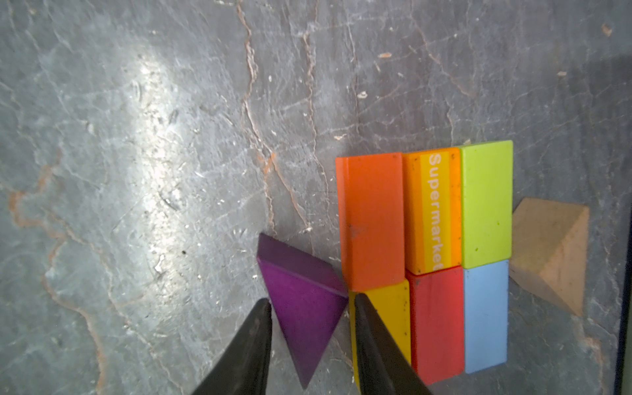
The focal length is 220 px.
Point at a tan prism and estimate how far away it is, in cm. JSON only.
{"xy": [547, 253], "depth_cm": 11.0}
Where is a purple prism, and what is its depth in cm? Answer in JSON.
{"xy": [300, 307], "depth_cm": 8.6}
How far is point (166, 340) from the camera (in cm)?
10.5
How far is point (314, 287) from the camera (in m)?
0.087
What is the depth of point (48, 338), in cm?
9.6
